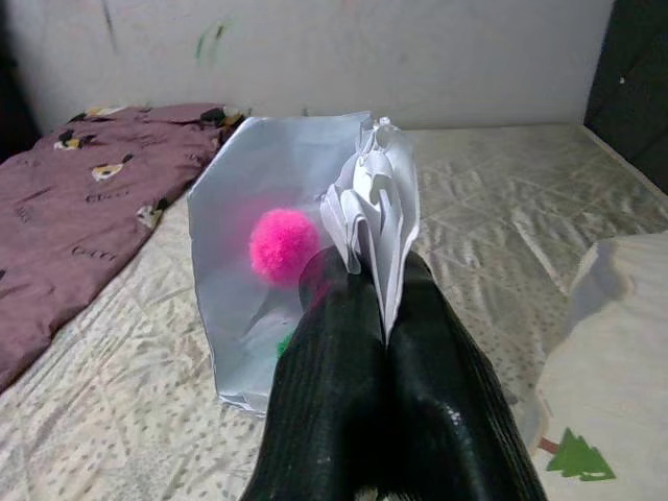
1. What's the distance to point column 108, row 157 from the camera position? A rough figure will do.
47 inches
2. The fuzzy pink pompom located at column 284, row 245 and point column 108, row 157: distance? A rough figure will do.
50 inches
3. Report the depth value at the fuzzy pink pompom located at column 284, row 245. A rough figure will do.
4 inches
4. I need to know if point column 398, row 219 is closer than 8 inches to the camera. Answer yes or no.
yes
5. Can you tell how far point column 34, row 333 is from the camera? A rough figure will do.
25 inches
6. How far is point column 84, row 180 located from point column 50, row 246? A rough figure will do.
12 inches
